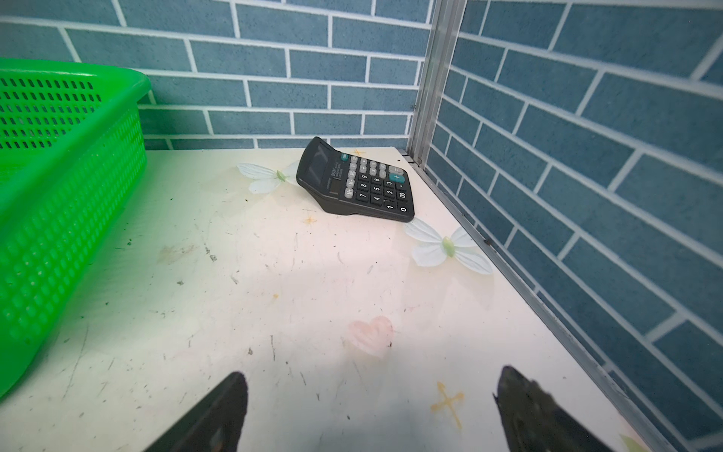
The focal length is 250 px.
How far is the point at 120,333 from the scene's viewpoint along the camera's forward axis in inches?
6.98

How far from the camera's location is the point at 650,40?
0.203 metres

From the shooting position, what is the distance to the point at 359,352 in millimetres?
189

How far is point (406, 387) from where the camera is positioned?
0.175 m

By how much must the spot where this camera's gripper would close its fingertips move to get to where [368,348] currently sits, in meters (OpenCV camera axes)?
(0.002, 0.030, 0.097)

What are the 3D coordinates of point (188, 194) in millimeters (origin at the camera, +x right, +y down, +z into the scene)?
(-210, -43, 298)

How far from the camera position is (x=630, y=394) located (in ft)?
0.777

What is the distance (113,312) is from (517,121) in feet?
1.461

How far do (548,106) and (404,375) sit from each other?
0.305m

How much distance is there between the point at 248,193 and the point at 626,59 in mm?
391

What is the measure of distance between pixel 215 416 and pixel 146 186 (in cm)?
33.1

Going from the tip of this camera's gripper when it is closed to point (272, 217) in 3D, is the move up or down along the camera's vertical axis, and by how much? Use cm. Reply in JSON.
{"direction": "up", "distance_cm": 6.8}

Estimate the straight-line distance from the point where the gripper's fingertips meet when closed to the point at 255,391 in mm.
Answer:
106

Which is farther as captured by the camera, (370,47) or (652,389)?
(370,47)

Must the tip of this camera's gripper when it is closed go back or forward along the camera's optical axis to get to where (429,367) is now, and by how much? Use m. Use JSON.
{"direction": "forward", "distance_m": 0.093}

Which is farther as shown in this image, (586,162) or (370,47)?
(370,47)

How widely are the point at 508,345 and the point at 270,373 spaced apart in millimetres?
186

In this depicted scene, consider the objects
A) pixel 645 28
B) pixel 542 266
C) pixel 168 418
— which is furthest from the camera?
pixel 542 266

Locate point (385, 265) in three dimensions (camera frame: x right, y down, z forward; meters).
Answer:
(0.018, 0.030, 0.255)

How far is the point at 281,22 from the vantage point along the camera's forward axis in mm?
341

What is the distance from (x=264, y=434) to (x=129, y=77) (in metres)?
0.372

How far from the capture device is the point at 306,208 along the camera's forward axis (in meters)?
0.305

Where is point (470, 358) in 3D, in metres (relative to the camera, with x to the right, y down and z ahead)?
(0.080, 0.090, 0.198)

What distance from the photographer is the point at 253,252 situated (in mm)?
245

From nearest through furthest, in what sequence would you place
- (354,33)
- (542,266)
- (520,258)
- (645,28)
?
(645,28)
(542,266)
(520,258)
(354,33)

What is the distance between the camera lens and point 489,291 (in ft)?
0.820

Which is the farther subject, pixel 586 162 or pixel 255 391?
pixel 586 162
